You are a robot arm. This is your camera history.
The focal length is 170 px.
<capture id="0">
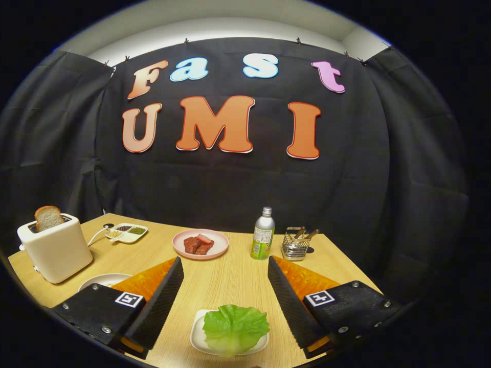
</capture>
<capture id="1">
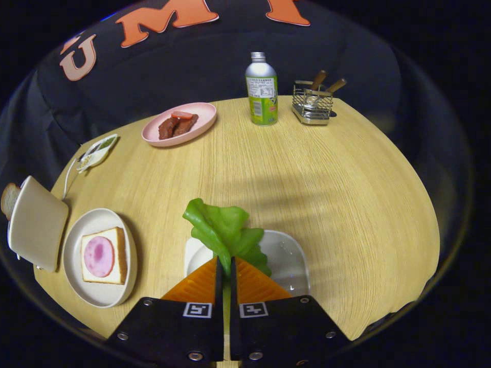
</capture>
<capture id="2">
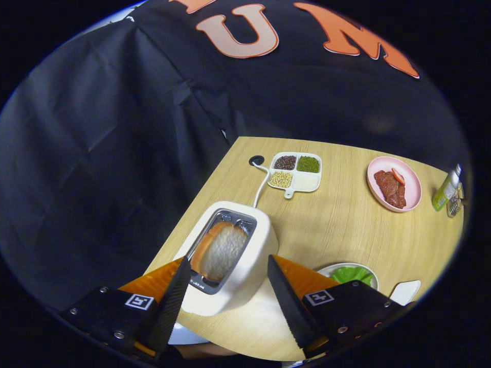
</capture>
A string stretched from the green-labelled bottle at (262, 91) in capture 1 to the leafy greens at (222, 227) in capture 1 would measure 27.8 centimetres.
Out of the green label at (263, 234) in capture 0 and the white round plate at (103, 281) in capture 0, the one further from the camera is the green label.
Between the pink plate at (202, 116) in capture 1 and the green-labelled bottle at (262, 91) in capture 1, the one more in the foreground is the green-labelled bottle.
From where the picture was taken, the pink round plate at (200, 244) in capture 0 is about 51.9 centimetres away.
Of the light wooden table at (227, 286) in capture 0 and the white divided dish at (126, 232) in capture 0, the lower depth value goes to the light wooden table.
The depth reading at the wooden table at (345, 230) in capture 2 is 34.2 centimetres.
